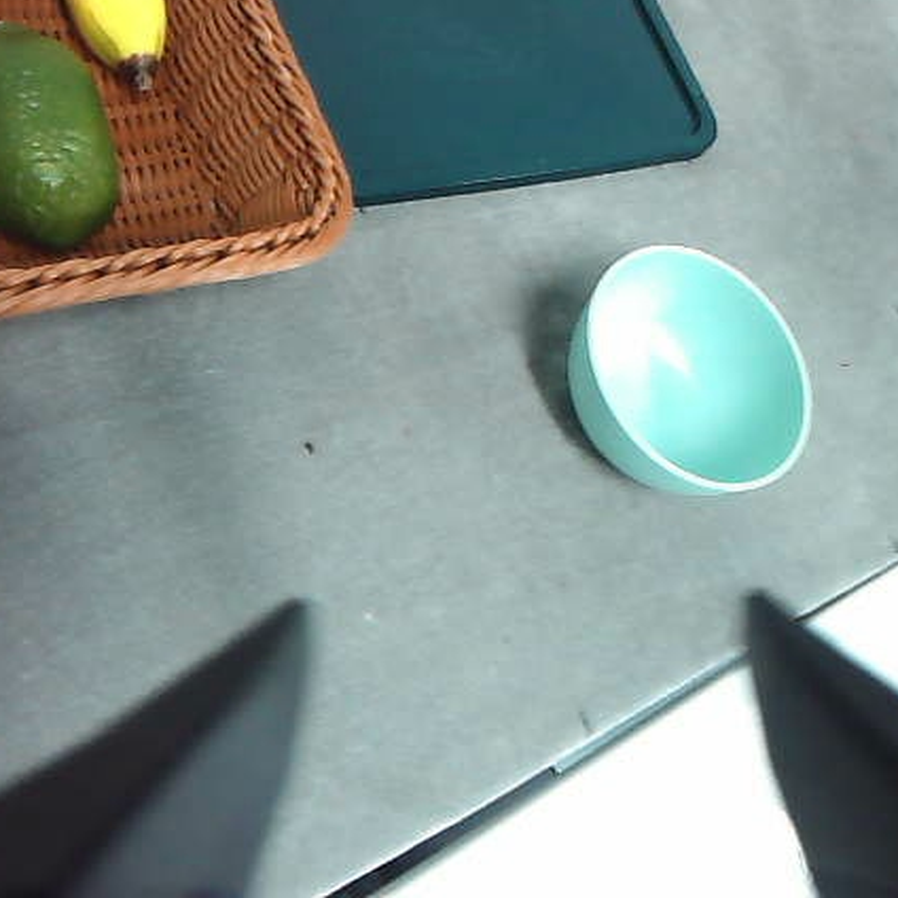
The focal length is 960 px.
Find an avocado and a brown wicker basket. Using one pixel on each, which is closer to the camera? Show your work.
Avocado: at (32, 145), depth ~ 32.1 cm
Brown wicker basket: at (234, 172), depth ~ 39.6 cm
Depths: 32.1 < 39.6
Answer: avocado
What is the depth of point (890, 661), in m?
0.49
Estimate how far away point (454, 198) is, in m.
0.48
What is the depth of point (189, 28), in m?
0.40
